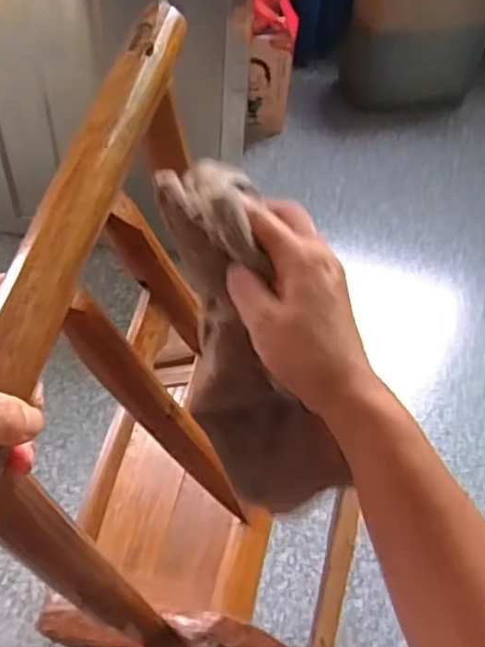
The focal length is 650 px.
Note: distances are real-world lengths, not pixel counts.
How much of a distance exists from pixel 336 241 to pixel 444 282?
9.36 inches

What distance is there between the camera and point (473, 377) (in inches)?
47.69

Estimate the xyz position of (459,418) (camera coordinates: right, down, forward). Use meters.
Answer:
(0.375, 0.166, 1.147)

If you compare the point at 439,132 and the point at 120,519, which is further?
the point at 439,132

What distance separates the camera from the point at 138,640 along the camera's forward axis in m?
0.548

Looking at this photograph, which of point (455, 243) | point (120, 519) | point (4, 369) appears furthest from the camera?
point (455, 243)

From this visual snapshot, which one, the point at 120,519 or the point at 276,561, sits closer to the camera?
the point at 120,519

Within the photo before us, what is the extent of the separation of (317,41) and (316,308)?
1.599 m

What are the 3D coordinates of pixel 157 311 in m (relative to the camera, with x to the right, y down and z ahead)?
(-0.060, -0.008, 0.461)

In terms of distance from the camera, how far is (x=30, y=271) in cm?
32.9

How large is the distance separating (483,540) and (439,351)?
0.956 m

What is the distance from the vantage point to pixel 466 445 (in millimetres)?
1110

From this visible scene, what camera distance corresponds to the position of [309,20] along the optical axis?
1737 millimetres

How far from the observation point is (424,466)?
0.314 m

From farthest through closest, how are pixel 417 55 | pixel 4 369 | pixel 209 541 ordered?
pixel 417 55, pixel 209 541, pixel 4 369

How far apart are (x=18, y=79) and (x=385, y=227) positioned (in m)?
0.794

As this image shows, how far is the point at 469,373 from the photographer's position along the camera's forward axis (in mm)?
1216

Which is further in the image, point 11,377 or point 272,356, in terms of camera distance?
point 272,356

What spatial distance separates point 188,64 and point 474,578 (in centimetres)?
91.4

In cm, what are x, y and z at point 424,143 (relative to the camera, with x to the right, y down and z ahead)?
(43.6, -43.2, 161.9)

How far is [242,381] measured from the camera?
39.4 cm

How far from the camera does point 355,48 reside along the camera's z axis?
1603 millimetres

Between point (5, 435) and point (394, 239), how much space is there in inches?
48.89
